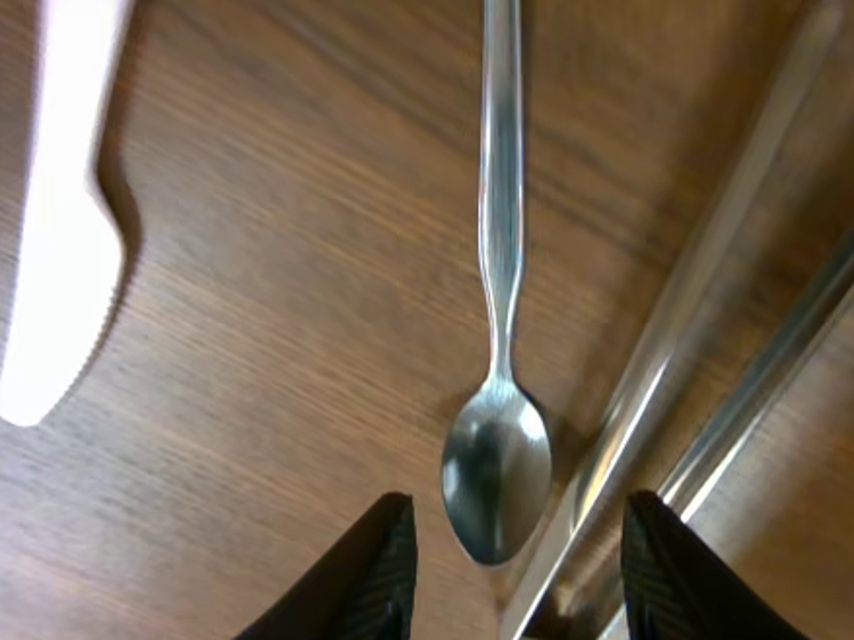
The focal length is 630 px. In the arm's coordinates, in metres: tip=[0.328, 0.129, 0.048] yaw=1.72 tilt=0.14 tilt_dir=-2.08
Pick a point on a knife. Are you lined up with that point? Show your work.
Knife: at (69, 269)
Going straight down, the gripper lands at: (547, 356)
Error right in the picture ≈ -0.115 m
Error up in the picture ≈ 0.017 m
Picture right, in the arm's axes = (cos(yaw), sin(yaw)) = (cos(1.72), sin(1.72)) = (-0.149, 0.989)
Picture up, in the arm's axes = (-sin(yaw), cos(yaw)) = (-0.989, -0.149)
Move = error right × picture right + error up × picture up = -0.115 × (-0.149, 0.989) + 0.017 × (-0.989, -0.149) = (0.000, -0.116) m
Target = tip + move = (0.328, 0.129) + (0.000, -0.116) = (0.328, 0.013) m
Distance to move = √(0.000² + (-0.116)²) = 0.116 m
Lined up (within 0.02 m)? 0.116 ≥ 0.02, so no
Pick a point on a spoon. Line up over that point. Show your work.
Spoon: at (497, 448)
Going straight down, the gripper lands at: (547, 356)
Error right in the picture ≈ -0.010 m
Error up in the picture ≈ -0.023 m
Picture right, in the arm's axes = (cos(yaw), sin(yaw)) = (cos(1.72), sin(1.72)) = (-0.149, 0.989)
Picture up, in the arm's axes = (-sin(yaw), cos(yaw)) = (-0.989, -0.149)
Move = error right × picture right + error up × picture up = -0.010 × (-0.149, 0.989) + (-0.023) × (-0.989, -0.149) = (0.024, -0.006) m
Target = tip + move = (0.328, 0.129) + (0.024, -0.006) = (0.352, 0.123) m
Distance to move = √(0.024² + (-0.006)²) = 0.025 m
Already lined up (within 0.02 m)? 0.025 ≥ 0.02, so no
